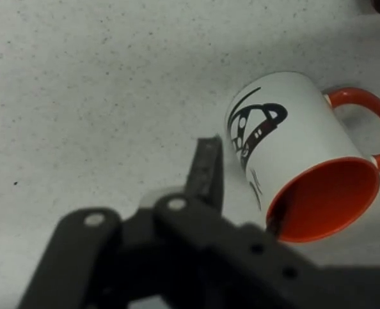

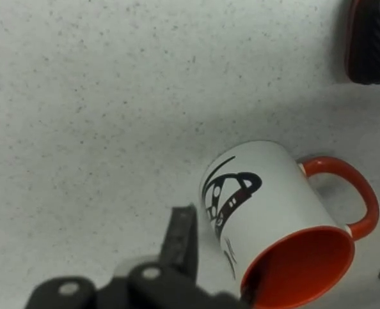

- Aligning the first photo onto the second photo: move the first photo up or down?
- down
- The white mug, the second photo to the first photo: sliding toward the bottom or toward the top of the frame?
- toward the top
